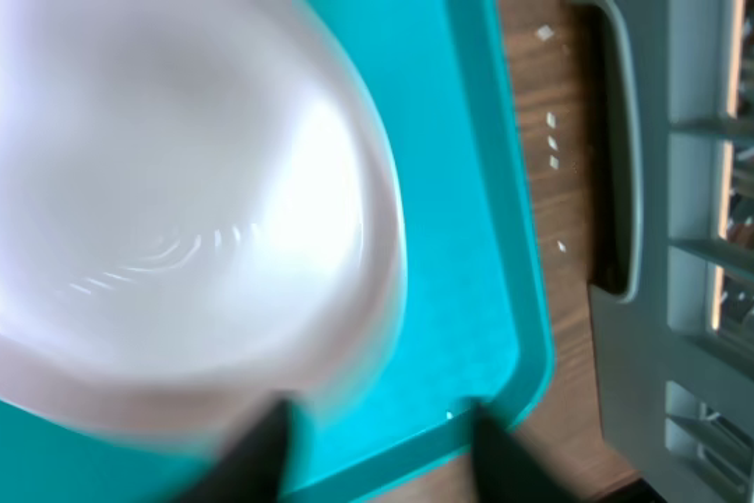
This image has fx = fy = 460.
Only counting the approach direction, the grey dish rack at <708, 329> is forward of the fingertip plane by 10.2 cm.
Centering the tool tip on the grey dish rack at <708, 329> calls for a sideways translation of 15.2 cm right.
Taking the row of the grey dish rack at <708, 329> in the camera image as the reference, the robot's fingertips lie below it.
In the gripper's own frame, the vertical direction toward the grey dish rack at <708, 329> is down.
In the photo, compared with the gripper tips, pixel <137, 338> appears higher.
